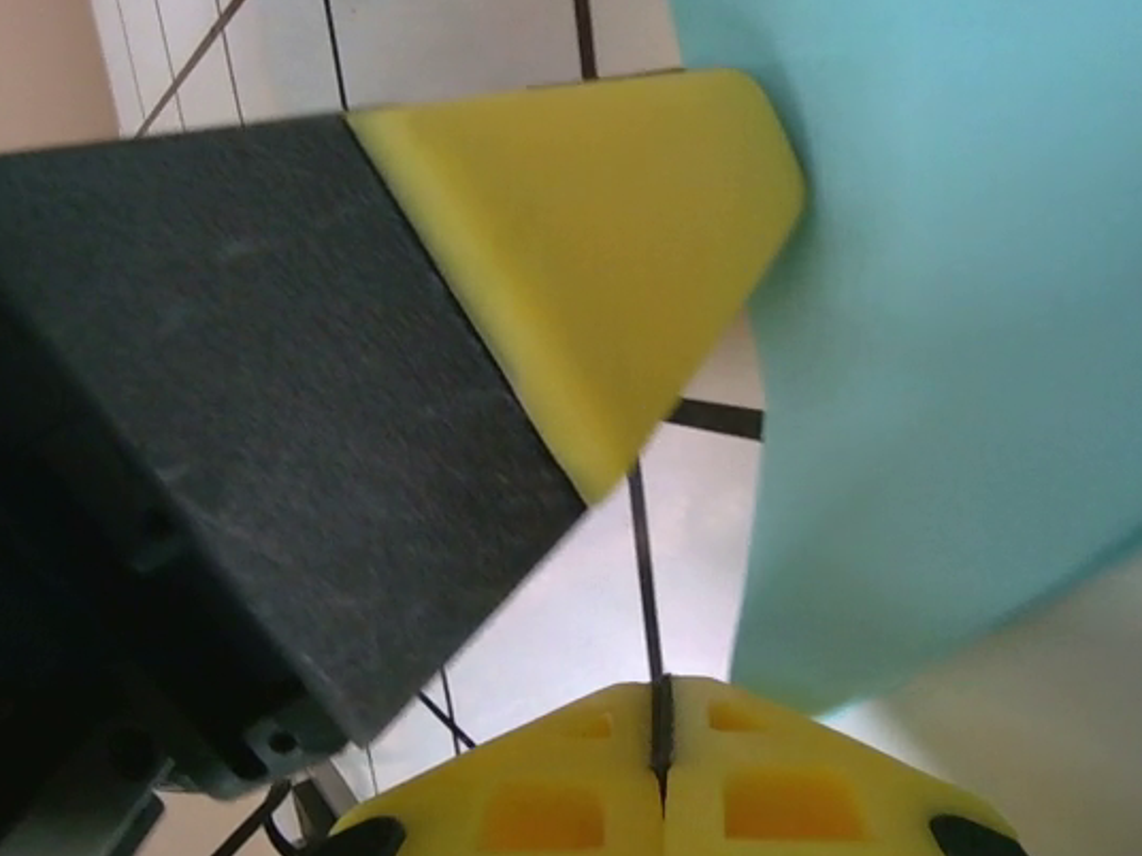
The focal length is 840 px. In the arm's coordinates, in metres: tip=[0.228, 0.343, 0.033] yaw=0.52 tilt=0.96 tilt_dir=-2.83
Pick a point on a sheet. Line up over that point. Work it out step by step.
Sheet: at (1030, 216)
Where the gripper would land: (799, 663)
Offset right in the picture ≈ 0.025 m
Offset up in the picture ≈ 0.056 m
Picture right, in the arm's axes = (cos(yaw), sin(yaw)) = (cos(0.52), sin(0.52)) = (0.868, 0.497)
Picture up, in the arm's axes = (-sin(yaw), cos(yaw)) = (-0.497, 0.868)
Move = offset right · picture right + offset up · picture up = 0.025 · (0.868, 0.497) + 0.056 · (-0.497, 0.868) = (-0.006, 0.061) m
Goal = tip + move = (0.228, 0.343) + (-0.006, 0.061) = (0.222, 0.404) m
Length of the move = √((-0.006)² + 0.061²) = 0.061 m
Lined up before moving (within 0.02 m)? 0.061 ≥ 0.02, so no
